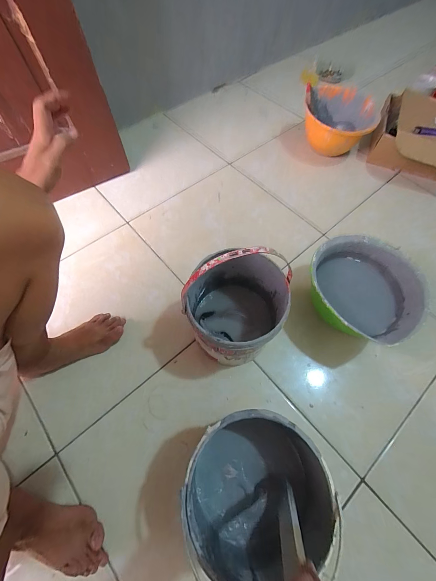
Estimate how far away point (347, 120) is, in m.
0.806
